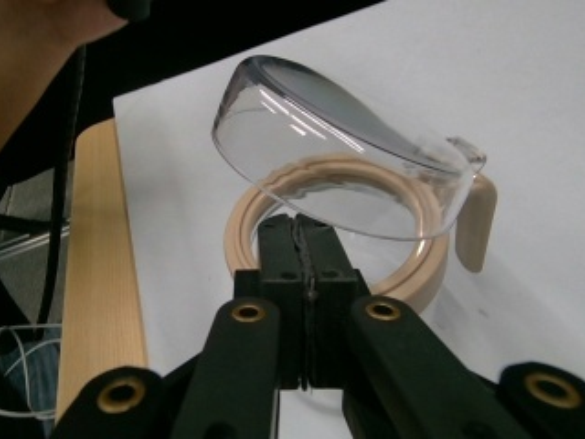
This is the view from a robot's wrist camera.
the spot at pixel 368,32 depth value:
45 centimetres
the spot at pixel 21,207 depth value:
131 centimetres
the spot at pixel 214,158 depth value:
33 centimetres
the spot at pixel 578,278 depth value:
22 centimetres
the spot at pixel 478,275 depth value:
23 centimetres
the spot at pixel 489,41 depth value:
39 centimetres
